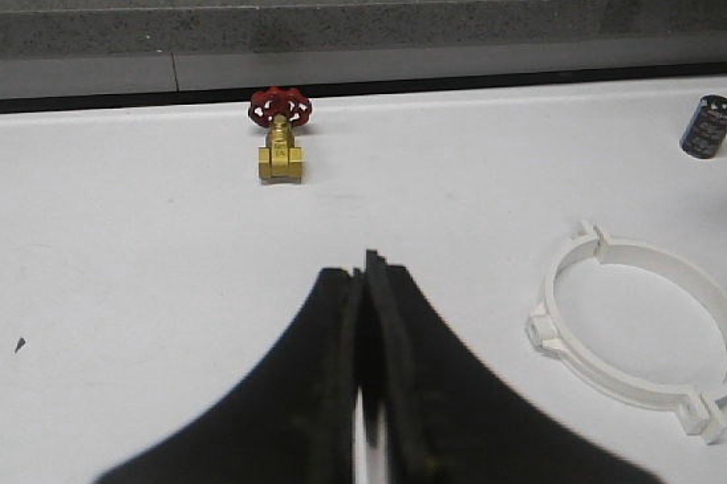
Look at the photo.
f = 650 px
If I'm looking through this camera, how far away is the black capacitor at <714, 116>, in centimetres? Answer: 52
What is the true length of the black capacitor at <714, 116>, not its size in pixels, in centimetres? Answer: 5
